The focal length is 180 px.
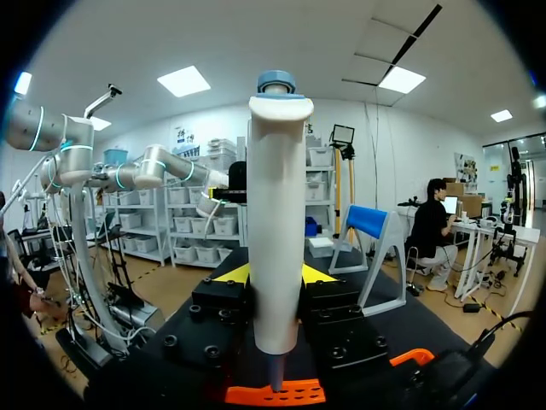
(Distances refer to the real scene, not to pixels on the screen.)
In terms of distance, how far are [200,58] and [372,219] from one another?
7.423 feet

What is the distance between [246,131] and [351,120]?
173.6 cm

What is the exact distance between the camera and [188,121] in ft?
9.047

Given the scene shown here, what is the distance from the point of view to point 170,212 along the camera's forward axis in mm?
2697

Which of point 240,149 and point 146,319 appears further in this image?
point 240,149

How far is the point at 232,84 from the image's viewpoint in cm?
216.4

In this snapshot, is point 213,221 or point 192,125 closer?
point 213,221

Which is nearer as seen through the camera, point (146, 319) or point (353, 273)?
point (353, 273)

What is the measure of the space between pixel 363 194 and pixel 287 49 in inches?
91.26

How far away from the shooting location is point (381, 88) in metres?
2.039

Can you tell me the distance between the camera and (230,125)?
2.716 m

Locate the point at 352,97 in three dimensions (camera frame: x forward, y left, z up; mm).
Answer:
(2486, -1280, 1706)

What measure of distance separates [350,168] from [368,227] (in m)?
1.983

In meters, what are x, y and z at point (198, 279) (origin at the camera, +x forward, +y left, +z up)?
(2.009, 1.012, -1.037)

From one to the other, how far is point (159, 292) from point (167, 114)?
299.3cm

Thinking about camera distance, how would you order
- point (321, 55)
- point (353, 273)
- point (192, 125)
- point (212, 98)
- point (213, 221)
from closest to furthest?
1. point (353, 273)
2. point (321, 55)
3. point (213, 221)
4. point (212, 98)
5. point (192, 125)

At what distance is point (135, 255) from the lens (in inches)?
99.85

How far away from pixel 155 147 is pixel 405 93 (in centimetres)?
331.0

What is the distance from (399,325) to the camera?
27.2cm

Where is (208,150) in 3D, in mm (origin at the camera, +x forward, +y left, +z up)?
(2247, 916, 655)

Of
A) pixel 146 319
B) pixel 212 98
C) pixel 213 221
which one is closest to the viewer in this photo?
pixel 146 319

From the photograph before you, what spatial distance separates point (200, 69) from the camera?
5.506 feet

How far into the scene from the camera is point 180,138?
277.4cm
